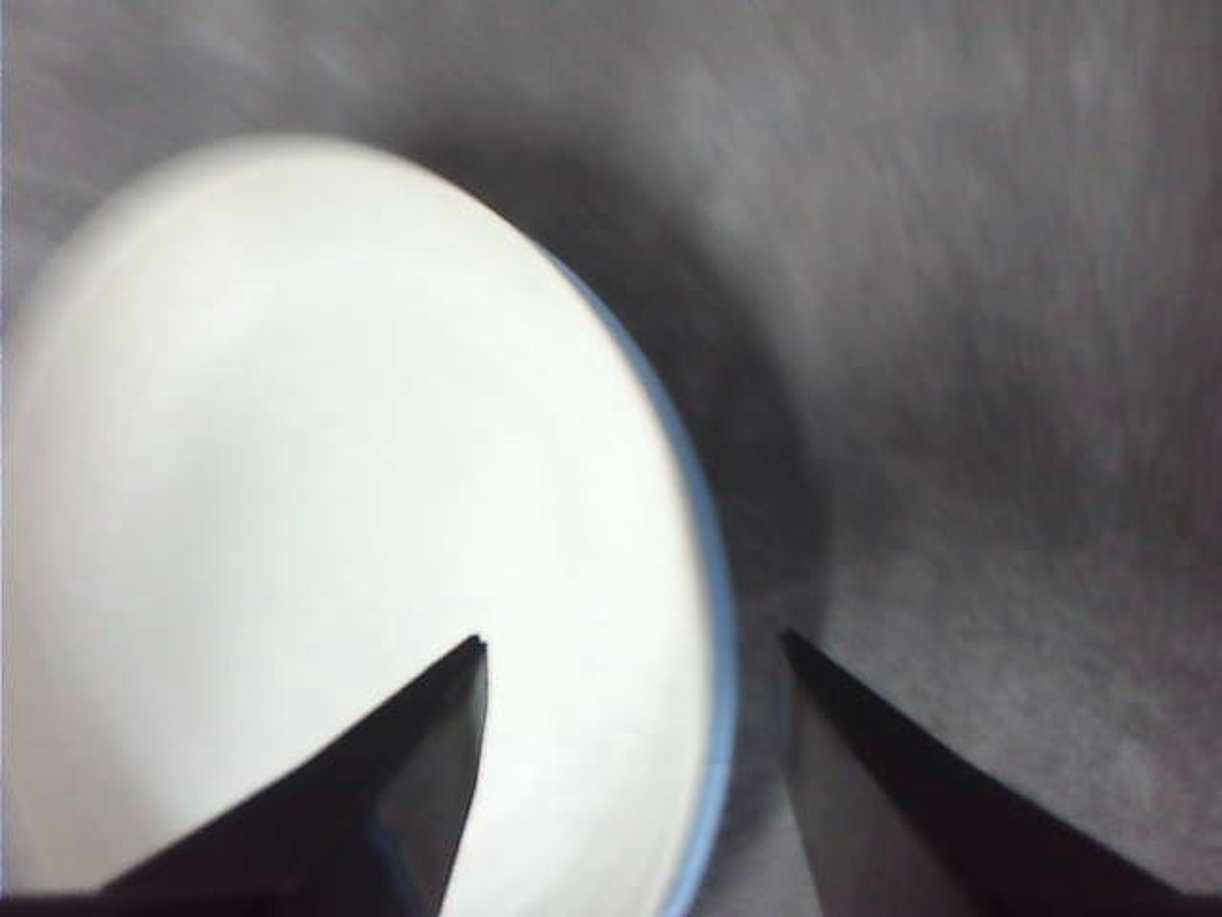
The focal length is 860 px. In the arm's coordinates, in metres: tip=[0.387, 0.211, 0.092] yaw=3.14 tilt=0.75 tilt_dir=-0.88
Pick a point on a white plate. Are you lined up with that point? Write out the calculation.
White plate: pixel (327, 537)
Spot straight below the gripper: (728, 655)
Error right in the image: about -0.110 m
Error up in the image: about 0.025 m
Image right, in the arm's axes = (cos(yaw), sin(yaw)) = (cos(3.14), sin(3.14)) = (-1.000, 0.002)
Image up, in the arm's axes = (-sin(yaw), cos(yaw)) = (-0.002, -1.000)
Move = error right * image right + error up * image up = -0.110 * (-1.000, 0.002) + 0.025 * (-0.002, -1.000) = (0.110, -0.025) m
Target = tip + move = (0.387, 0.211) + (0.110, -0.025) = (0.497, 0.186) m
Length of the move = sqrt(0.110^2 + (-0.025)^2) = 0.113 m
Lined up (within 0.02 m)? 0.113 >= 0.02, so no
